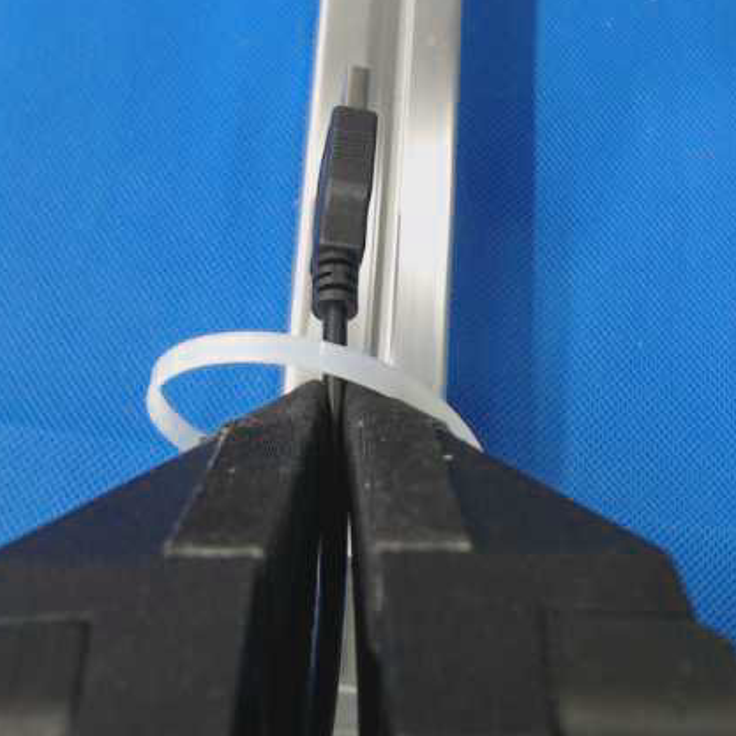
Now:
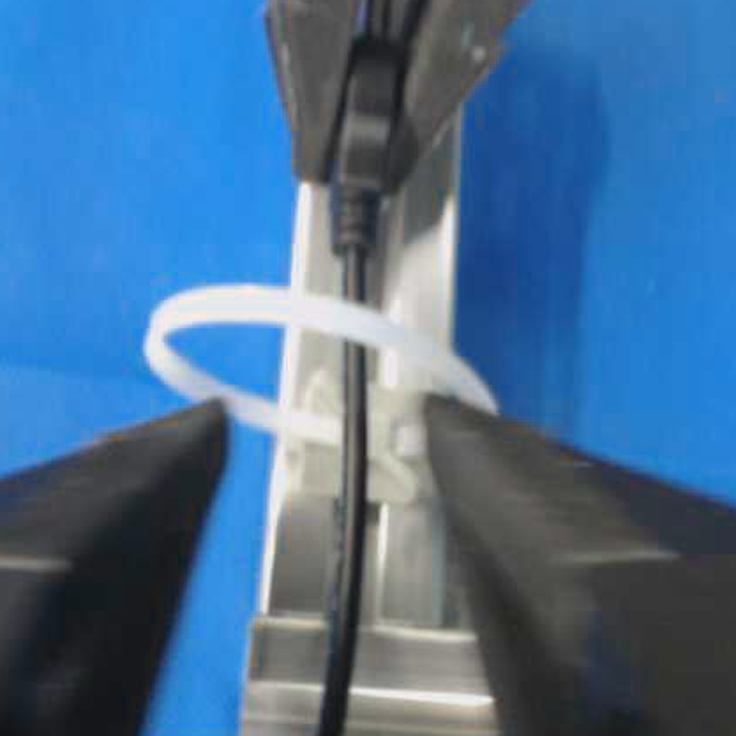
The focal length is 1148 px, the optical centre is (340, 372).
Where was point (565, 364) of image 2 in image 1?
[562, 406]
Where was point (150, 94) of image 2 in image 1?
[146, 152]
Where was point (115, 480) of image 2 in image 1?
on the gripper
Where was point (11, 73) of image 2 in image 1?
[10, 136]
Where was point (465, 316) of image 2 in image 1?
[461, 361]
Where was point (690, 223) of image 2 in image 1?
[683, 263]
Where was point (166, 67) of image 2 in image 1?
[162, 126]
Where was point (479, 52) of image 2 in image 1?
moved
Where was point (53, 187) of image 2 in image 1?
[52, 246]
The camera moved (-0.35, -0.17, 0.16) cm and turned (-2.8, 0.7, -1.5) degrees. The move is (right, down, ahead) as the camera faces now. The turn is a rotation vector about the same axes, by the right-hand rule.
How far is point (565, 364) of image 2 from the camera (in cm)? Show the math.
Match in image 1: (562, 406)
Lens distortion: small
Without the rotation = (562, 406) rotated by (2.8, -0.7, 1.5) degrees = (547, 355)
Disparity in x = 547 - 565 = -18 px
Pixels from centre = 547 - 340 = 207 px
Depth = (focal length * move right - pixels from centre * move ahead) / disparity = (1148 * (-0.35) - 207 * 0.16) / (-18) = (-401.8 - 33.12) / (-18) = -434.92 / (-18) = 24.2 cm
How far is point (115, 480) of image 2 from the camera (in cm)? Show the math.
Match in image 1: it moves with the camera, so can't triangulate
Depth ~ 11.1 cm
